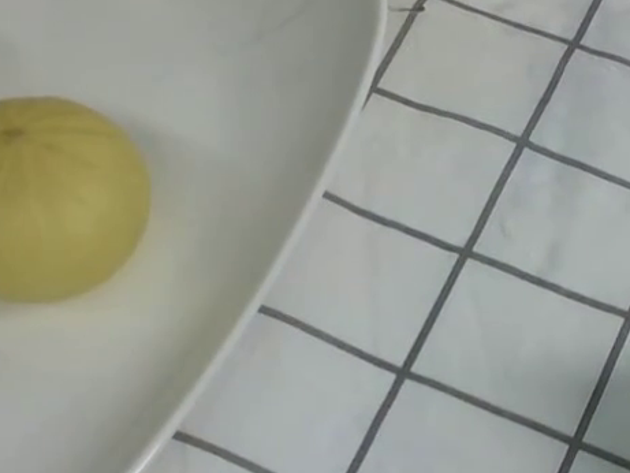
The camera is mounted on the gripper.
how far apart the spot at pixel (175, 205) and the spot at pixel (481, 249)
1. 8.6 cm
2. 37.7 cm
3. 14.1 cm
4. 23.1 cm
1
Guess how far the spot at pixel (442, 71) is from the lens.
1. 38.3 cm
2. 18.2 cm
1
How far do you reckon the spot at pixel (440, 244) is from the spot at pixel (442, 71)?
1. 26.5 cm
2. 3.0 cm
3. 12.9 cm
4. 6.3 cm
4
